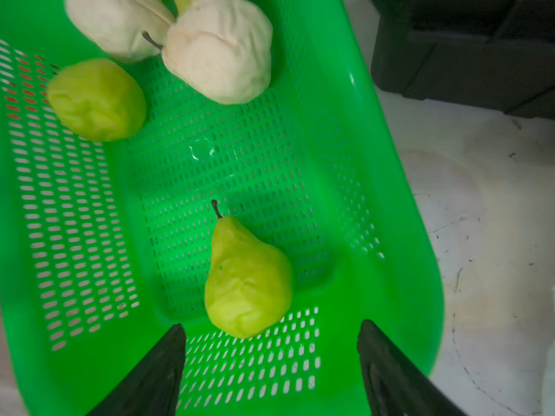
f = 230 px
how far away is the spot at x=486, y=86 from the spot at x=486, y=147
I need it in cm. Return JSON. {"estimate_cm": 5.5}
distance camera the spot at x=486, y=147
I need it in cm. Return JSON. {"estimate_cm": 18.1}
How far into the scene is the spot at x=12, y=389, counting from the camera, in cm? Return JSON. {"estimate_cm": 28.4}
